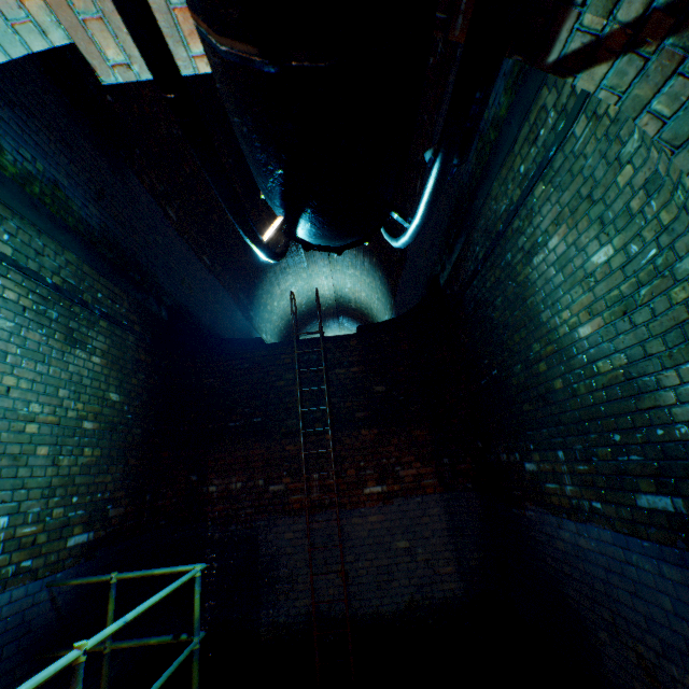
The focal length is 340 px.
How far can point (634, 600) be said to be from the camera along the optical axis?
2.28 m

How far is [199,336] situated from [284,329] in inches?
369

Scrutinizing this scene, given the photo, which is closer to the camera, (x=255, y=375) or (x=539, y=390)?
(x=539, y=390)

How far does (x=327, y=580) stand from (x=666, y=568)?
4.02 meters

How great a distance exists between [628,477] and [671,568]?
1.63ft

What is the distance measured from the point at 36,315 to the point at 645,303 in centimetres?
481

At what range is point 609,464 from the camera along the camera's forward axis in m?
2.36

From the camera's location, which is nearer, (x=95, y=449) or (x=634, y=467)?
(x=634, y=467)

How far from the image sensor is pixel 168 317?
5.72 m

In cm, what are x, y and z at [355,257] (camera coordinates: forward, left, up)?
(1182, -39, 297)

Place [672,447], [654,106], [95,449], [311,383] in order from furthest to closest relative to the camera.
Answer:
[311,383] > [95,449] > [672,447] > [654,106]

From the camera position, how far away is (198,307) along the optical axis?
705 cm

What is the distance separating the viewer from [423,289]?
6934 mm

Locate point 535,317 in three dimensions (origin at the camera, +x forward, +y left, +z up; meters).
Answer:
(3.05, -1.69, 0.24)

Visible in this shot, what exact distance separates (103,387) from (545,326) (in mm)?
4720

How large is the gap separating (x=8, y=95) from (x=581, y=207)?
506 centimetres

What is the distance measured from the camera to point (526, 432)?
135 inches

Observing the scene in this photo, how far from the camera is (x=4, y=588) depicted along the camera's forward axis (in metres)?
2.70

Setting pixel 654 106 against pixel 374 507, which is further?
pixel 374 507

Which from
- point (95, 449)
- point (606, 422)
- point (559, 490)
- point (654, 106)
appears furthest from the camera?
point (95, 449)

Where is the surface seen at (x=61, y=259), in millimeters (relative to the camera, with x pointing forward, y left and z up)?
(3660, 3002, 898)

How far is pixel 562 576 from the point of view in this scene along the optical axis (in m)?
3.10

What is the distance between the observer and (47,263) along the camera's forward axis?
3475 mm
